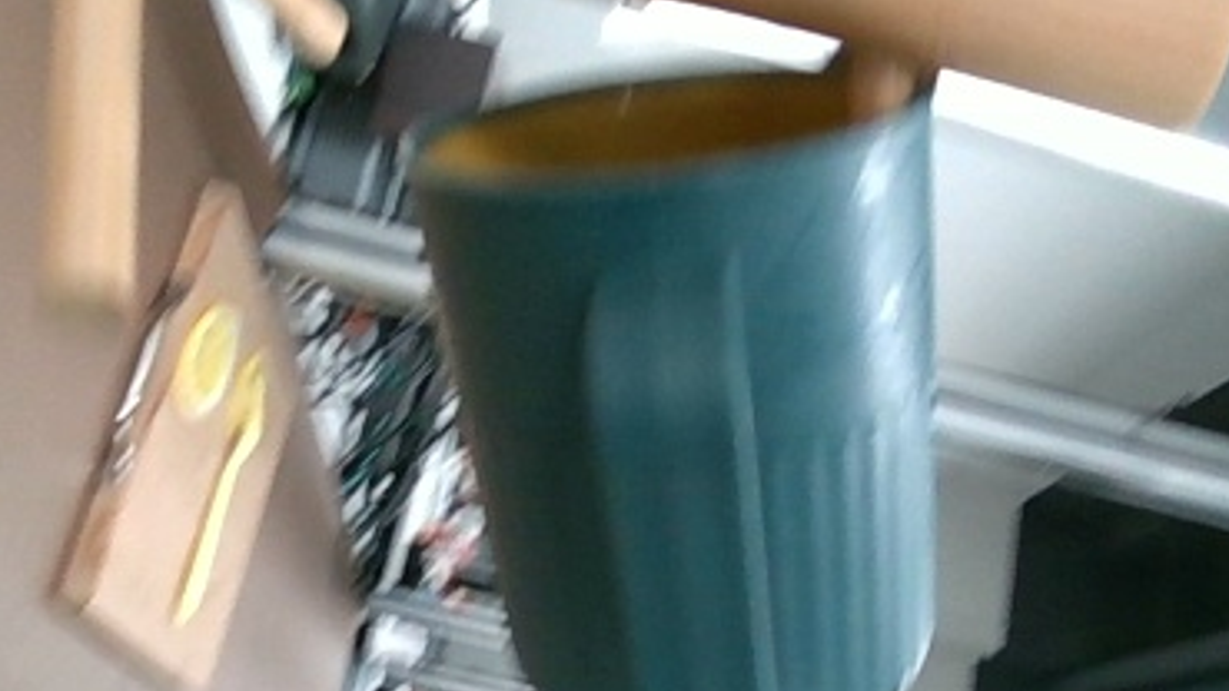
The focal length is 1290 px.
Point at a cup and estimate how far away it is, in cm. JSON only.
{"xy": [679, 267], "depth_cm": 15.4}
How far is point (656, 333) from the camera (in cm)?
15.6
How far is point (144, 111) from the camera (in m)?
0.578
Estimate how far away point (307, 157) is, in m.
0.856
